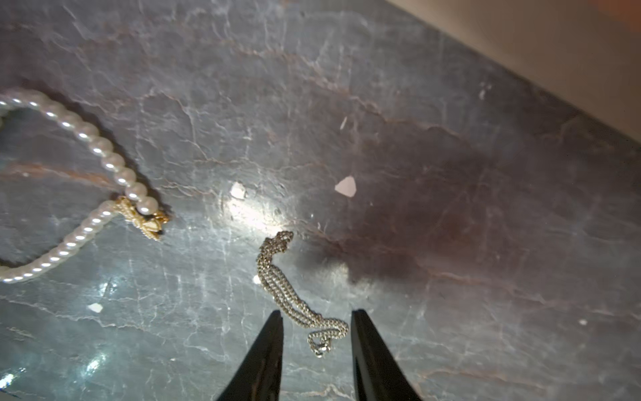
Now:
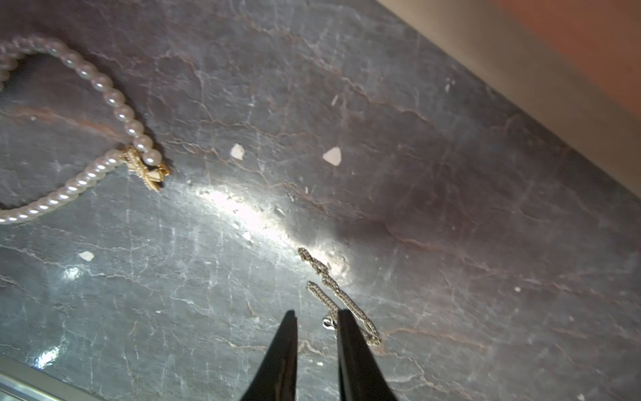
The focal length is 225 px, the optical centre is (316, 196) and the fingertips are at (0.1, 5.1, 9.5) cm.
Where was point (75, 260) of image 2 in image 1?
[85, 312]
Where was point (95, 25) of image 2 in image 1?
[73, 71]
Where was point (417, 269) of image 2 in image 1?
[455, 305]
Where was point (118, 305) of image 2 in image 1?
[132, 355]
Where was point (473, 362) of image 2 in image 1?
out of view
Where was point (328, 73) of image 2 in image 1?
[333, 93]
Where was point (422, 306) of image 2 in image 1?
[464, 345]
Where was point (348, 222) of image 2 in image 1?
[370, 258]
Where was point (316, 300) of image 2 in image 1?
[339, 343]
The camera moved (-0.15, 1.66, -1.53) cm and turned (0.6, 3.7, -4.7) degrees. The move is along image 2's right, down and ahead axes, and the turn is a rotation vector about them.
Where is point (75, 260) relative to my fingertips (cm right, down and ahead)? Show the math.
Same point in image 1: (85, 312)
Lens distortion: small
Corrected for the turn = (85, 312) rotated by (-0.6, -3.7, 4.7) degrees = (42, 302)
Parallax in y = 302 - 260 = 42 px
Pixels from centre = 302 - 196 = 106 px
Depth = (focal length * move down - pixels from centre * move ahead) / parallax = (225 * 1.66 - 106 * (-1.53)) / 42 = (373.5 - (-162.18)) / 42 = 535.68 / 42 = 12.8 cm
Right of the camera ~ -13.7 cm
Down from the camera ~ 3.4 cm
Offset = (right, down, depth) - fingertips = (-13.7, 3.4, 12.8) - (0.1, 5.1, 9.5) = (-13.8, -1.7, 3.3) cm
Would the fingertips close on that exact spot? no
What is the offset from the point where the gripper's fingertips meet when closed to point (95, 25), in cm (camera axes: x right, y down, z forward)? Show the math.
Same point in image 1: (73, 71)
Lens distortion: small
Corrected for the turn = (73, 71) rotated by (-0.6, -3.7, 4.7) degrees = (53, 43)
Parallax in x = 53 - 95 = -42 px
Pixels from centre = 53 - 316 = -263 px
Depth = (focal length * move right - pixels from centre * move ahead) / parallax = (225 * (-0.15) - (-263) * (-1.53)) / (-42) = (-33.75 - 402.39) / (-42) = -436.14 / (-42) = 10.4 cm
Right of the camera ~ -10.3 cm
Down from the camera ~ -7.4 cm
Offset = (right, down, depth) - fingertips = (-10.3, -7.4, 10.4) - (0.1, 5.1, 9.5) = (-10.4, -12.5, 0.9) cm
Would the fingertips close on that exact spot? no
